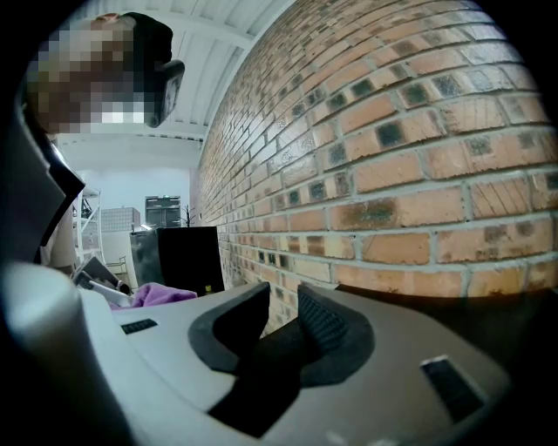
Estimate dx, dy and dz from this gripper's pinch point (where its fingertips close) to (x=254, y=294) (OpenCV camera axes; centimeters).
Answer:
(-1.2, 0.4, -1.8)

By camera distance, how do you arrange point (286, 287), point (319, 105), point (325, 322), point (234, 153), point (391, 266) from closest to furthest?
point (325, 322)
point (391, 266)
point (319, 105)
point (286, 287)
point (234, 153)

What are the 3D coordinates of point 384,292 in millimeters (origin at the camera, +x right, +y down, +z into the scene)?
(174, 123, 168)

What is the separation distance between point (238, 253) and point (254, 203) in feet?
1.12

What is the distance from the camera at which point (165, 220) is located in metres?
2.74

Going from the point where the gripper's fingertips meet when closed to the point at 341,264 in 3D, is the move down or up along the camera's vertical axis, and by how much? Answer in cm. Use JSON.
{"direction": "down", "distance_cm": 4.1}

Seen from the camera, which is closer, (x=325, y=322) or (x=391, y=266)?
(x=325, y=322)

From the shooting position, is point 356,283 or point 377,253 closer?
point 377,253

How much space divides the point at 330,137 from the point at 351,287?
12.02 inches

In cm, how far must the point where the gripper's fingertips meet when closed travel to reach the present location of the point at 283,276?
31.8

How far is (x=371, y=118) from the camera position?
0.17m

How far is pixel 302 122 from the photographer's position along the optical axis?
0.30m

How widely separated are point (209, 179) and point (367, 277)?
4.965ft

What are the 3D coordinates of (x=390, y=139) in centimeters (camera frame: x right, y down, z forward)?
(18.1, -13.0, 15.8)

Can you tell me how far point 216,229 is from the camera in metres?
0.78

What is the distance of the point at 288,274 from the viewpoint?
1.244 feet

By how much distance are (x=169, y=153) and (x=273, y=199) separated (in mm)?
2700

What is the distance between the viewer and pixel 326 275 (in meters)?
0.28

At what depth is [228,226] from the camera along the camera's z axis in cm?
79.2

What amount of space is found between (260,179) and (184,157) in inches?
98.56

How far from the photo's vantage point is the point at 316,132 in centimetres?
27.0

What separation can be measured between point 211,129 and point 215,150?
0.60m

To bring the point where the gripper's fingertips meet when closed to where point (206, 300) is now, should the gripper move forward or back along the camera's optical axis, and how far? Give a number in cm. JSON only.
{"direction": "back", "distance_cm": 3.5}

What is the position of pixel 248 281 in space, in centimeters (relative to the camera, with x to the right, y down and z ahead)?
(-15.8, 31.9, 61.6)

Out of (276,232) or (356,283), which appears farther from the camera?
(276,232)

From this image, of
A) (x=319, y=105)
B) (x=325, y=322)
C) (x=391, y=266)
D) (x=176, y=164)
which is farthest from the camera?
(x=176, y=164)

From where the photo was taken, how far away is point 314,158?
28.3cm
